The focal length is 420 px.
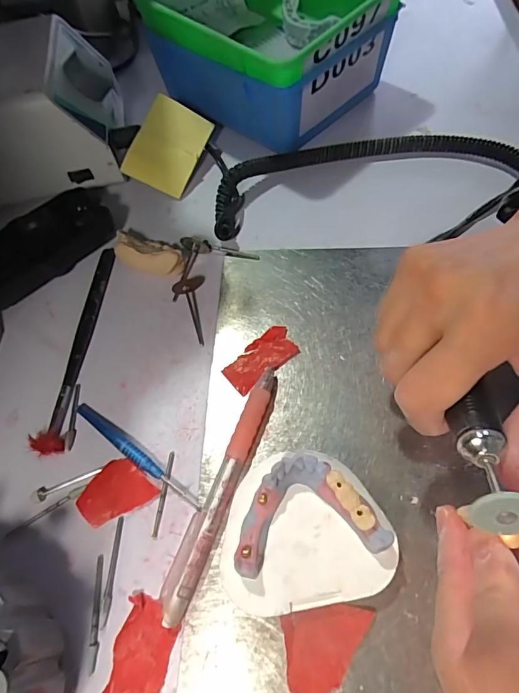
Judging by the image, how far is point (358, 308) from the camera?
0.27m

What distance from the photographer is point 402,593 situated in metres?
0.19

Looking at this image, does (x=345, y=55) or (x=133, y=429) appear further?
(x=345, y=55)

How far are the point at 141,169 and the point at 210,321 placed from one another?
14.3 centimetres

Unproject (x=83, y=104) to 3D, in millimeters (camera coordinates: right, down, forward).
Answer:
(-133, -182, 317)

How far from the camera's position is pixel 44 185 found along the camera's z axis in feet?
1.11

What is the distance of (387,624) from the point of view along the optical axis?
0.19 metres

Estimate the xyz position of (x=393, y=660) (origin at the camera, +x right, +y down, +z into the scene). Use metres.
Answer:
(0.058, 0.136, 0.182)

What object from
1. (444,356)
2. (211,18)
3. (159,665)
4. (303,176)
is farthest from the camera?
(211,18)

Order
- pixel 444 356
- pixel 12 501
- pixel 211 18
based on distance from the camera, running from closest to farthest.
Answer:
pixel 444 356 → pixel 12 501 → pixel 211 18

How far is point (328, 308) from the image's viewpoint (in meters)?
0.27

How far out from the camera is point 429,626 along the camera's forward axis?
186 millimetres

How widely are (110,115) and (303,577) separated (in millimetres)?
360

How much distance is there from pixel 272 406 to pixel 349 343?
0.206 ft

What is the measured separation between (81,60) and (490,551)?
0.39 m

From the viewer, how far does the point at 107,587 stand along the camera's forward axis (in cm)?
20.6

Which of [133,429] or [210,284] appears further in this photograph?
[210,284]

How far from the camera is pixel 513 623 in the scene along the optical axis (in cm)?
11.7

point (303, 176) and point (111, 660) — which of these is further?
point (303, 176)

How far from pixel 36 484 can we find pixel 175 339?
115 mm

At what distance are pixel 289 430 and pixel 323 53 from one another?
26.5 cm

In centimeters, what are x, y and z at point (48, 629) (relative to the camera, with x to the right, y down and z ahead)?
(-9.3, 12.5, 18.6)

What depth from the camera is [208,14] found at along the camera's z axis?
375 millimetres
